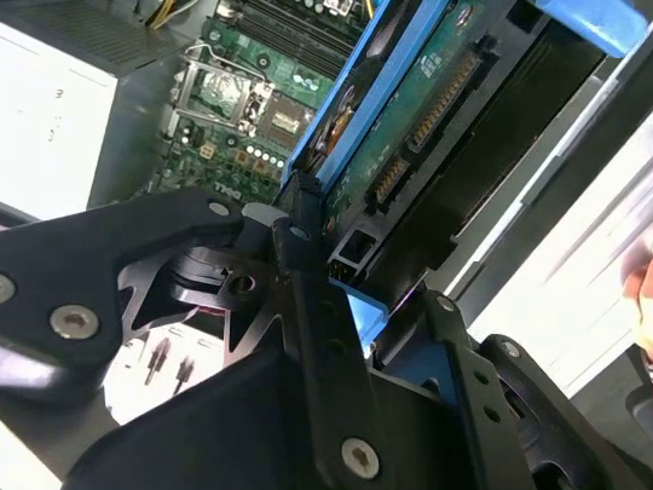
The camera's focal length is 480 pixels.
<question>Tell me which of pixel (423,356) and pixel (109,90) sits nearer to the lens.</question>
<answer>Pixel (423,356)</answer>
<question>Camera-to-pixel (554,286) range in centimetres?</question>
<answer>50.6cm</answer>
<question>does pixel (591,165) sit further than 57cm away from the lens</question>
<answer>No</answer>
<question>What distance is pixel (253,207) from the camera at in centimetres?</question>
<answer>12.7cm</answer>
<question>how far away is pixel (495,214) from the camera in this shot
[centimetres]</question>
<answer>29.7cm</answer>
<question>What's the depth to pixel (44,0) in centimetres?</question>
<answer>30.9cm</answer>
